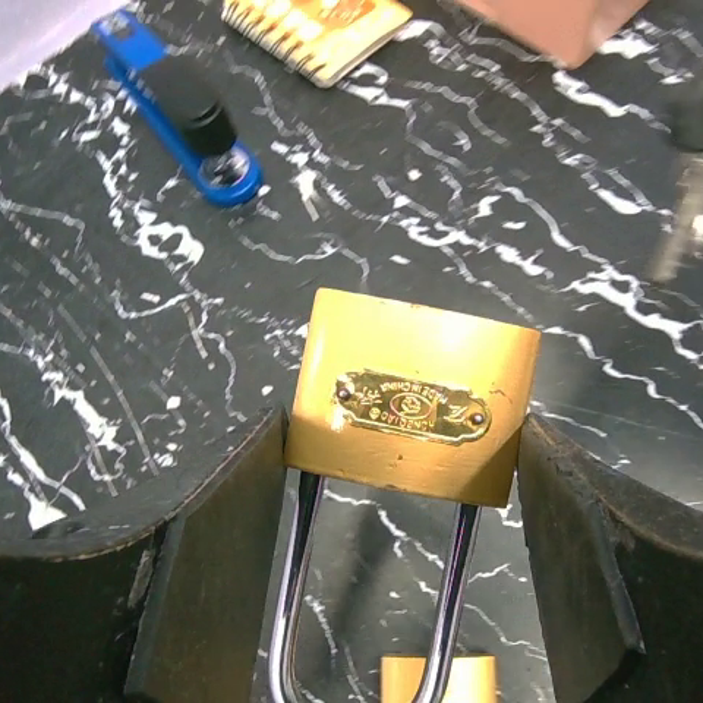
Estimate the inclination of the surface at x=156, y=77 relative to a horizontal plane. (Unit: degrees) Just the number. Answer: 9
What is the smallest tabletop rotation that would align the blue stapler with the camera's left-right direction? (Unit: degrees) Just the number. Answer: 52
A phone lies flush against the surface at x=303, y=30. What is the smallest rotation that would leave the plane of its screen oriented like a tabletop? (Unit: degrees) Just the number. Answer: 1
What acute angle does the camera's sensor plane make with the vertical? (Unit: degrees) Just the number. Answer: 67
